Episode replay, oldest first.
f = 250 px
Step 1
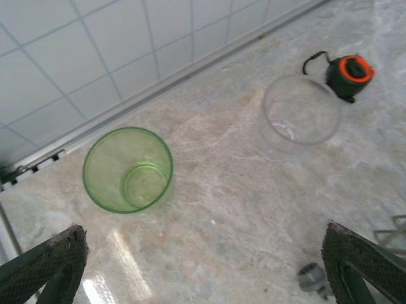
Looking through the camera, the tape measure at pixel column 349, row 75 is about 34.0 cm away.
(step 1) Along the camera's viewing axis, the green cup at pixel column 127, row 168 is 32.1 cm out.
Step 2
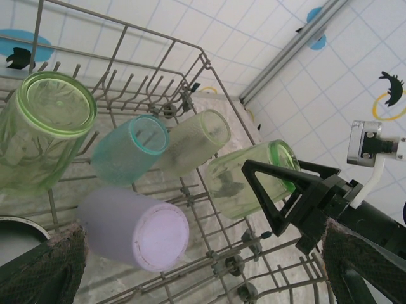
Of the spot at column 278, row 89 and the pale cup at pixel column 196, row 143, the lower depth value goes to the pale cup at pixel column 196, row 143.
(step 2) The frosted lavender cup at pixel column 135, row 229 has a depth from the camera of 20.9 cm.
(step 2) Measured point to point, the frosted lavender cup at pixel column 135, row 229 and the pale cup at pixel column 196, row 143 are 16.9 cm apart.
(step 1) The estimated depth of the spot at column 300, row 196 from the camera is 31.9 cm.
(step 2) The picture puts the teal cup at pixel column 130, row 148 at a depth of 29.0 cm.
